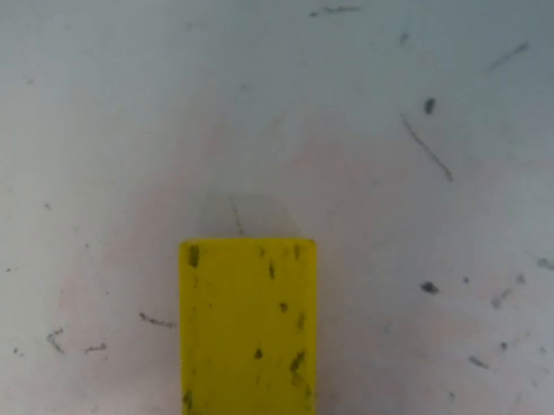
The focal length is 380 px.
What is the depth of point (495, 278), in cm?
8.9
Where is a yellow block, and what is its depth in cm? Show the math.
Pixel: (244, 280)
Opposite edges: (183, 404), (314, 403)
Span in the image = sqrt((314 - 183)**2 + (404 - 403)**2) = 131 px
Real span ~ 2.7 cm
Distance = focal length * real span / span in the image = 380 * 2.7 / 131 = 7.8 cm
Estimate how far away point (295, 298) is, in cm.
7.9
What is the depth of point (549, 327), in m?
0.087
